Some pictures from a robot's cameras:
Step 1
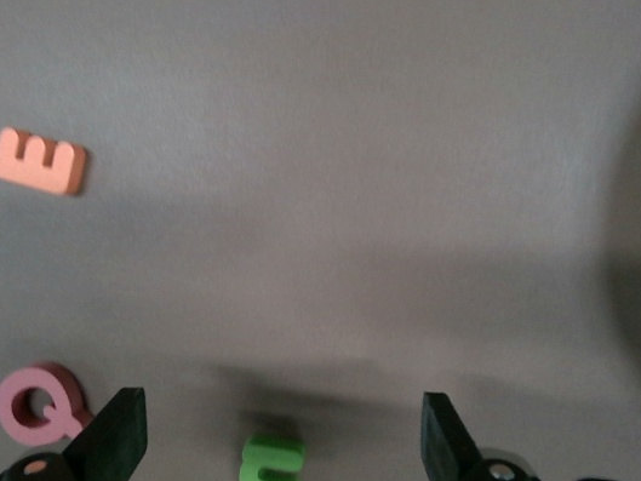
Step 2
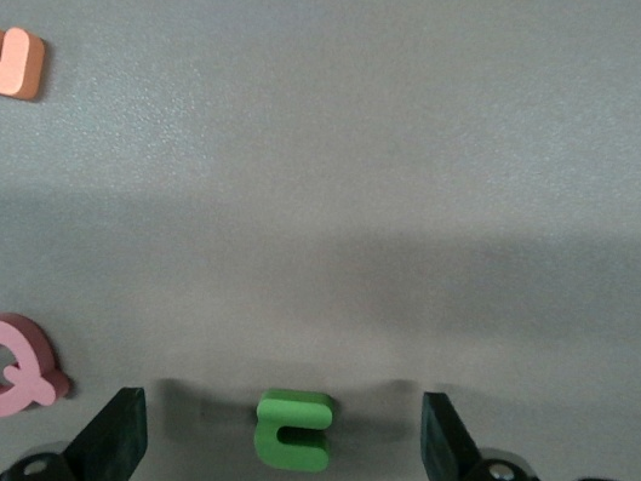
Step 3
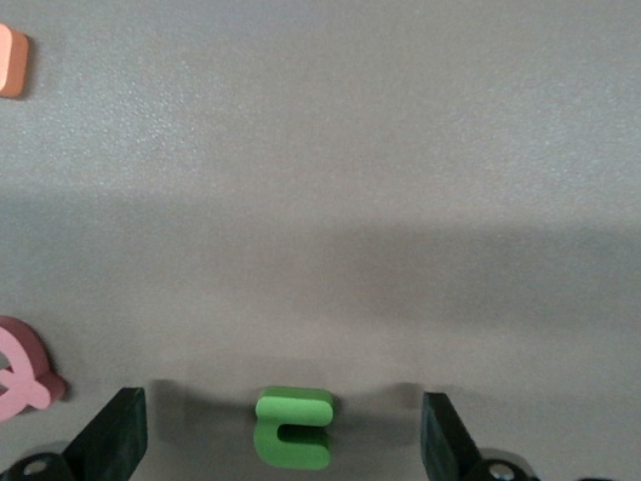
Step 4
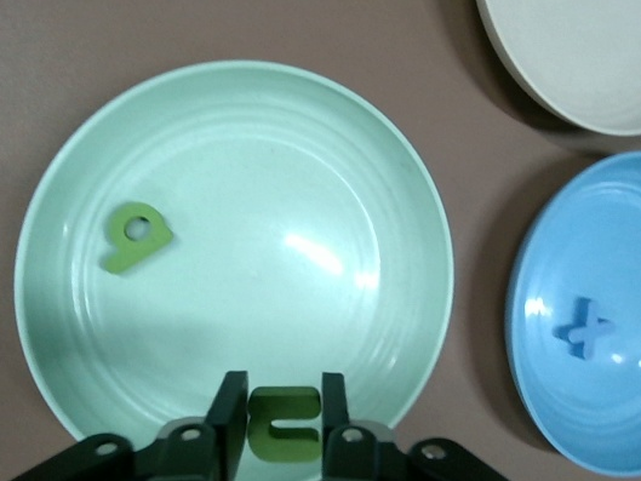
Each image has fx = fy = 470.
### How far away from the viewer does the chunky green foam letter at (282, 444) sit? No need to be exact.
0.15m

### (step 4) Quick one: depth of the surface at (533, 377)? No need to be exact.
0.28m

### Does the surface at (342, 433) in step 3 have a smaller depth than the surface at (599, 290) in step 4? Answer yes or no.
yes

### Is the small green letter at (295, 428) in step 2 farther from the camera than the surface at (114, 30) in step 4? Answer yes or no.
no

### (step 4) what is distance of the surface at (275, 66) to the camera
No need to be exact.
0.21m

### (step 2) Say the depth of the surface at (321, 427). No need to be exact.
0.15m

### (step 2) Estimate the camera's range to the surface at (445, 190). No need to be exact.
0.15m

